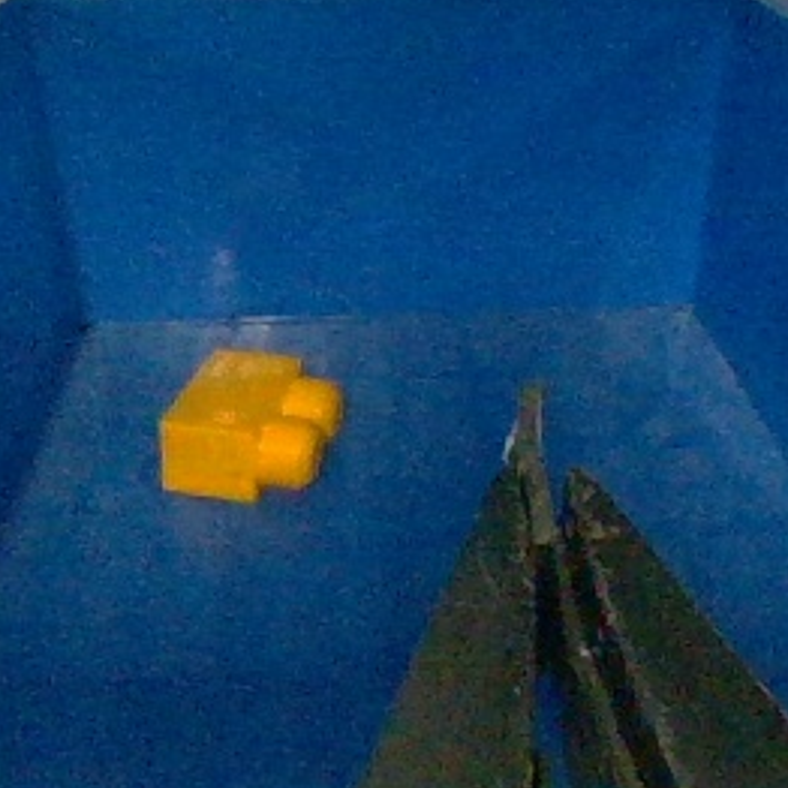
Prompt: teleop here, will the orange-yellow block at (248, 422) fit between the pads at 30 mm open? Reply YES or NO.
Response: NO.

